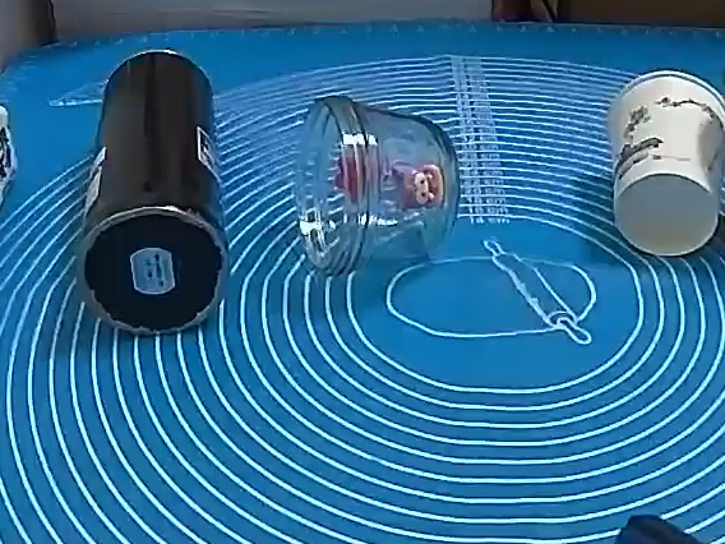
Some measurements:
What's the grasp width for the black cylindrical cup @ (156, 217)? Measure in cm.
about 5.9 cm
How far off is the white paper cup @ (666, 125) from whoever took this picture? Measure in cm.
about 44.6 cm
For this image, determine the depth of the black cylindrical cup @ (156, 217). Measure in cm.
about 40.2 cm
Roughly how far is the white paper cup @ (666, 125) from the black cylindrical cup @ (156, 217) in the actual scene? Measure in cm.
about 25.2 cm
